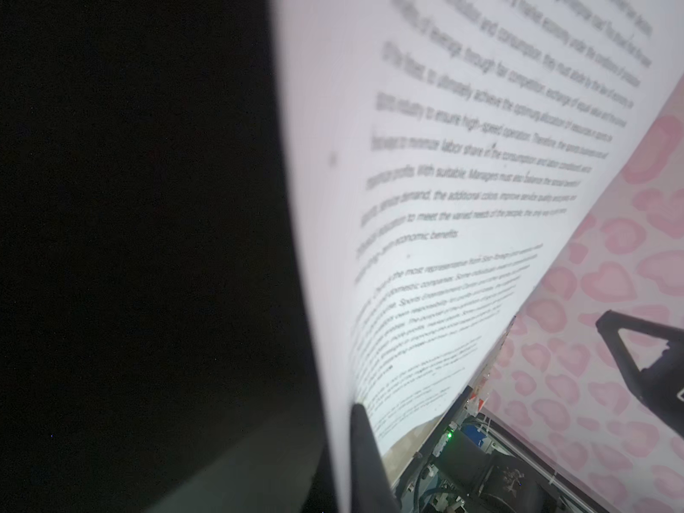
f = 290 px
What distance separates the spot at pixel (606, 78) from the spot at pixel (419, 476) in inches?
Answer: 18.2 in
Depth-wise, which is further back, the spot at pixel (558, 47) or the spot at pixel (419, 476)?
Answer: The spot at pixel (419, 476)
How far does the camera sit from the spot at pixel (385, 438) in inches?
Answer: 6.8 in
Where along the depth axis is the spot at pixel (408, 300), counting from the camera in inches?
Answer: 4.1 in
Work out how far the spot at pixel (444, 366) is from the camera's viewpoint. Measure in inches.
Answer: 6.7 in
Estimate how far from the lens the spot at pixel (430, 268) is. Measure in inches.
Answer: 4.0 in
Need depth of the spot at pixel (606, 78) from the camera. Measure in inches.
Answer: 3.8 in
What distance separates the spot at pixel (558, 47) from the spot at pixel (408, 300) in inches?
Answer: 3.2 in
